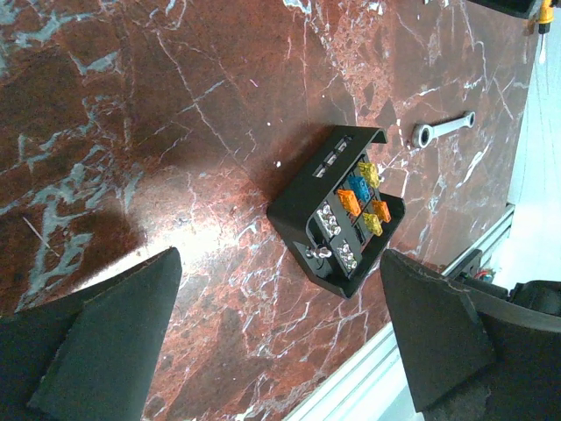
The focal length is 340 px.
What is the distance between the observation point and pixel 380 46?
24.6 cm

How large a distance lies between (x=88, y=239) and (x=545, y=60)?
26.54 inches

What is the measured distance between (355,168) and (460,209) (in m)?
0.300

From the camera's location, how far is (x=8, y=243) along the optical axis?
0.121 metres

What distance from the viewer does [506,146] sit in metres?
0.530

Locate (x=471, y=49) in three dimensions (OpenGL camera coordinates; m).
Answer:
(0.199, 0.170, -0.357)

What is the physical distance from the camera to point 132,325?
0.359 feet

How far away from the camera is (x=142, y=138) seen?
14.5 centimetres

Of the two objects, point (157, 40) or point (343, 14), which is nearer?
point (157, 40)

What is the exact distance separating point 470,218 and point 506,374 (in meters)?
0.474

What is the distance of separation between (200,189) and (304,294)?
0.403 feet

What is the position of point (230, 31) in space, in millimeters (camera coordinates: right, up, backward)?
(-24, 85, -161)

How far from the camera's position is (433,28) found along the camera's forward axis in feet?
0.960

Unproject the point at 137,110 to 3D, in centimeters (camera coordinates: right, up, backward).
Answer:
(-6.0, 4.2, -14.1)

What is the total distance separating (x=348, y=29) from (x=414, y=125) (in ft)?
0.409

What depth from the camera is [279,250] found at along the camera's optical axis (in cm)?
22.1

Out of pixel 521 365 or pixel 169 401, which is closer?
pixel 521 365

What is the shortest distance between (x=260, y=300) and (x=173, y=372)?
0.065 meters

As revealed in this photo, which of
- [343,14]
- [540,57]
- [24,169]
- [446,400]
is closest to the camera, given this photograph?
[446,400]

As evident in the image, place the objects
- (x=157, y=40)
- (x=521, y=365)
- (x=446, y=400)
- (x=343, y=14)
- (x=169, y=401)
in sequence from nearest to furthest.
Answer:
(x=521, y=365) → (x=446, y=400) → (x=157, y=40) → (x=169, y=401) → (x=343, y=14)

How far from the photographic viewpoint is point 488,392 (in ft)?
0.247

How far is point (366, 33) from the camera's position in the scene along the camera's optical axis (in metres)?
0.232

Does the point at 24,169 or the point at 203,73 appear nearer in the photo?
the point at 24,169
